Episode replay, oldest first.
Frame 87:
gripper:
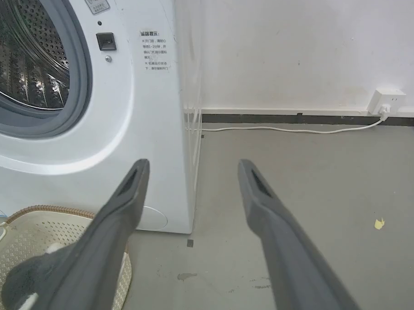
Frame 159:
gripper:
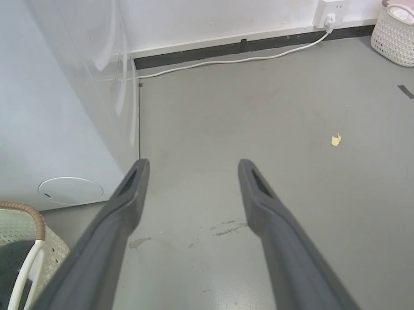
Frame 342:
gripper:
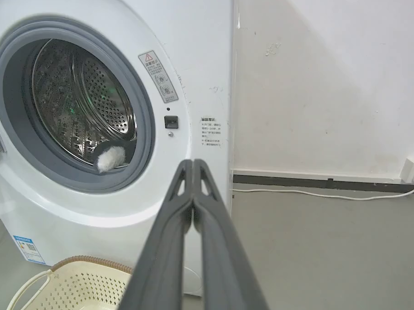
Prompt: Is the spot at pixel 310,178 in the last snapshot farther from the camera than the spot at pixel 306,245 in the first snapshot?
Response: yep

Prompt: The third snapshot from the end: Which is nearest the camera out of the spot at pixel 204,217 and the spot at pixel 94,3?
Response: the spot at pixel 94,3

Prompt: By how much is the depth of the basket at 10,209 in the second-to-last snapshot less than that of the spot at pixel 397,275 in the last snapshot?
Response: 30.0 centimeters

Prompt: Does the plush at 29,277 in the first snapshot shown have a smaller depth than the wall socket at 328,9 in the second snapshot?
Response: yep

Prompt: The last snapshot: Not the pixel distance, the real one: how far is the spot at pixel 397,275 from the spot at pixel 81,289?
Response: 84.7 centimeters

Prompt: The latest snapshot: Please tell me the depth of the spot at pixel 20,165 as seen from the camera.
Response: 47.4 centimeters

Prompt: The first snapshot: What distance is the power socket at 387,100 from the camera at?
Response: 85.2 centimeters

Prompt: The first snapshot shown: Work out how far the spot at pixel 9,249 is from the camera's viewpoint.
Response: 44.4 centimeters

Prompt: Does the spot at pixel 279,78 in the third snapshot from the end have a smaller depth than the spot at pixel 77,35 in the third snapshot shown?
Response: nope

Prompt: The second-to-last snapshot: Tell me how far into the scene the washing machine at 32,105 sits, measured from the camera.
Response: 24.7 centimeters

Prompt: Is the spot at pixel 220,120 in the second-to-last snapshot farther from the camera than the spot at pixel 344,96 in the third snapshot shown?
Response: nope

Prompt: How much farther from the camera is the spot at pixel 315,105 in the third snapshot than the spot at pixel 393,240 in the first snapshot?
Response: 23.6 centimeters

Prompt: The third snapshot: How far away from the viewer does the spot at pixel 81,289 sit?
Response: 53.7 centimeters

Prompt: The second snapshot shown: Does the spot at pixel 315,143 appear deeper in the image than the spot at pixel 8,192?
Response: yep

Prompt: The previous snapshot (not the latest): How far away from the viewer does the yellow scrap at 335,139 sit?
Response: 59.8 centimeters

